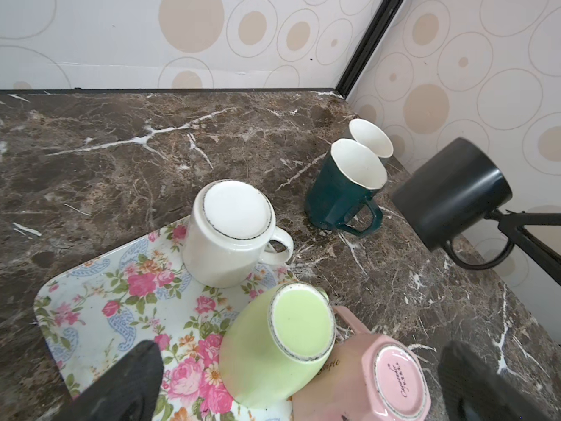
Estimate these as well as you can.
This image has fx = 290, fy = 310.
If you cut out the pink mug at (364, 402) and the black mug at (454, 192) and pasted them in a row keeping their left-to-right order, which would be leftmost, the black mug at (454, 192) or the pink mug at (364, 402)?
Answer: The pink mug.
Sweeping your eyes across from the right edge, would the floral tray at (130, 296) be seen before or after the midpoint?
Answer: After.
If the floral tray at (130, 296) were pushed directly toward the centre of the photo, which way would it move in the image, right or left?
Answer: Right.
Split the photo with one vertical cut so the black mug at (454, 192) and the light green mug at (279, 337) land in different parts: is the light green mug at (279, 337) in the right or left part?
Answer: Left.
Tap the pink mug at (364, 402) on its side farthest from the light green mug at (279, 337). Does it scoot right or left as the camera sees it?
Answer: Left.
